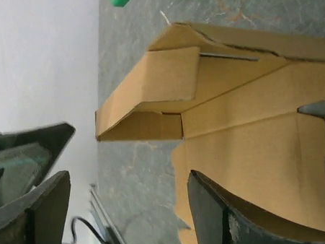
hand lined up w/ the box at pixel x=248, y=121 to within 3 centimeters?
No.
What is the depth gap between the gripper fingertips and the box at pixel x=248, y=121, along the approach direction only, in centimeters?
In the pointing direction, the distance still to close between the jaws and the box at pixel x=248, y=121 is 4.5 centimeters.
